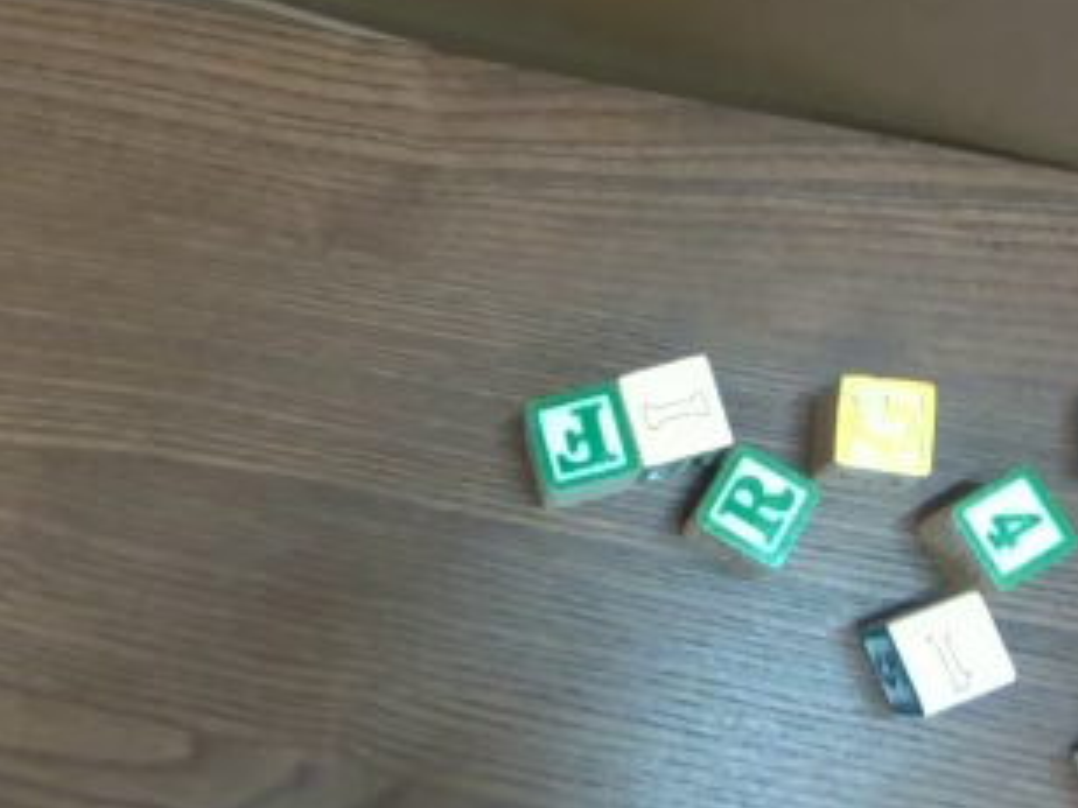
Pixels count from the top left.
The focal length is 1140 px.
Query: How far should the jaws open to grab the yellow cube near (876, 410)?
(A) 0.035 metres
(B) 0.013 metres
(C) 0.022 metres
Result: A
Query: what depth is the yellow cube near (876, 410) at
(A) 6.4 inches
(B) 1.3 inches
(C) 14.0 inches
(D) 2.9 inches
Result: C
